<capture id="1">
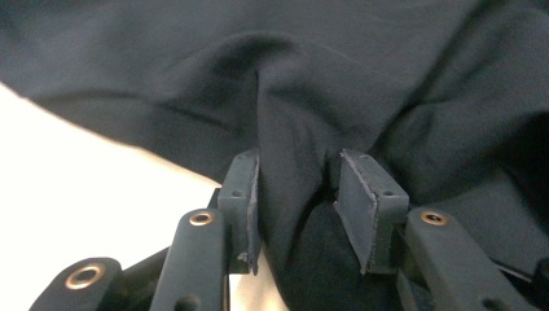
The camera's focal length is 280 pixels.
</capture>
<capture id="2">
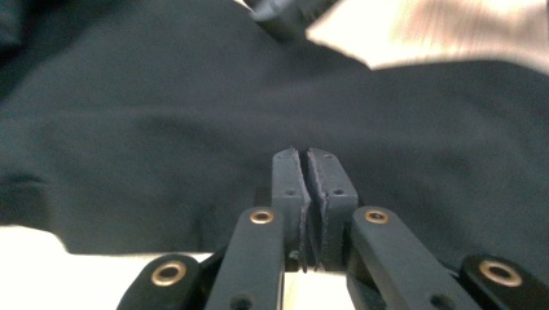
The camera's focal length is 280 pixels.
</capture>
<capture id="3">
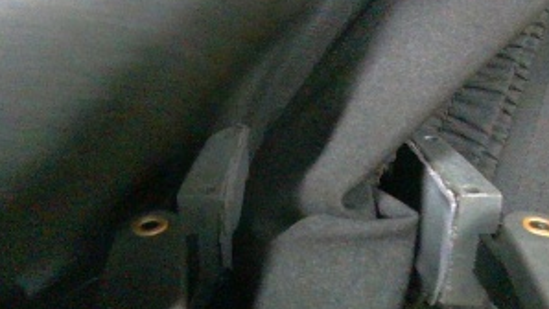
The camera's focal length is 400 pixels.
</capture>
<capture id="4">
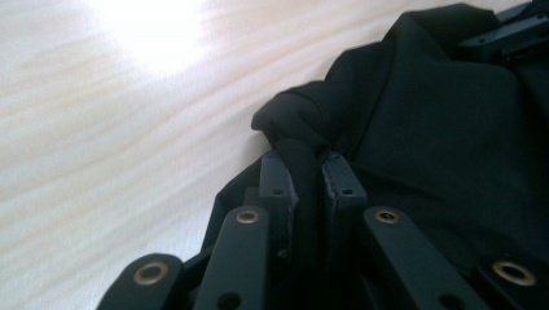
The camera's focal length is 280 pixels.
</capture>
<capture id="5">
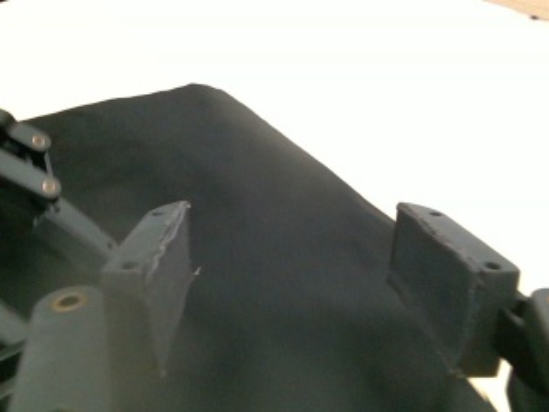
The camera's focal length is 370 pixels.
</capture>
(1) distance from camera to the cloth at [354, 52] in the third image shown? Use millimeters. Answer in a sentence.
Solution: It's about 96 mm away.
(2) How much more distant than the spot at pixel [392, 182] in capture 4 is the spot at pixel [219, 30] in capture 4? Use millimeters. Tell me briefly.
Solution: 41 mm behind.
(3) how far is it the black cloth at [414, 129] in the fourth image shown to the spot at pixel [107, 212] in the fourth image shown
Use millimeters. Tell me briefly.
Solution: 150 mm or so.
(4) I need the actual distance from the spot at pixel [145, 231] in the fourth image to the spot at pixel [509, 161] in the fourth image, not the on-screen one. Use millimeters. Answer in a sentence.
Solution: It's about 187 mm.
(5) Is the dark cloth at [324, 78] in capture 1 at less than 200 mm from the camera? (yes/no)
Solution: yes
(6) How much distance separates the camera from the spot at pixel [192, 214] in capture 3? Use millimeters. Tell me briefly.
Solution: About 74 mm from the camera.
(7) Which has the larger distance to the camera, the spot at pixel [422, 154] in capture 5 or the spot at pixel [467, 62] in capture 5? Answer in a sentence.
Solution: The spot at pixel [467, 62] in capture 5 is further.
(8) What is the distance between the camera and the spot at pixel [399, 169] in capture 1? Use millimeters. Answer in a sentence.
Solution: The depth is 118 mm.
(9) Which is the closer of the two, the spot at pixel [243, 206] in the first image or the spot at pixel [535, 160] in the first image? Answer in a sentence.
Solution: The spot at pixel [243, 206] in the first image sits closer.
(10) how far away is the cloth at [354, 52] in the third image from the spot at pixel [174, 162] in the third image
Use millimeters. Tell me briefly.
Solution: Close to 51 mm.
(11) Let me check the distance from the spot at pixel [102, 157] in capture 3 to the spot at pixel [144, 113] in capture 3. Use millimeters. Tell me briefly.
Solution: Just about 12 mm.
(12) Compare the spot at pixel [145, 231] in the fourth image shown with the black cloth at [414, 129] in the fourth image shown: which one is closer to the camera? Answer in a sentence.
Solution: The spot at pixel [145, 231] in the fourth image shown is nearer.
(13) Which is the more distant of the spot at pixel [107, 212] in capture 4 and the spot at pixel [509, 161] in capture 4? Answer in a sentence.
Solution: It's the spot at pixel [509, 161] in capture 4.
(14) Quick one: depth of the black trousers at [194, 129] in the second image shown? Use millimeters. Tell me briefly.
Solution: Roughly 127 mm.
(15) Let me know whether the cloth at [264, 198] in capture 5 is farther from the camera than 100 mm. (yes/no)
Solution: yes
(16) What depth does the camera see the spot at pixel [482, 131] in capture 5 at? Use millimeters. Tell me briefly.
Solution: 267 mm.
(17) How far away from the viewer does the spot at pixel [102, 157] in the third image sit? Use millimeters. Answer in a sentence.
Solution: It's roughly 80 mm from the lens.
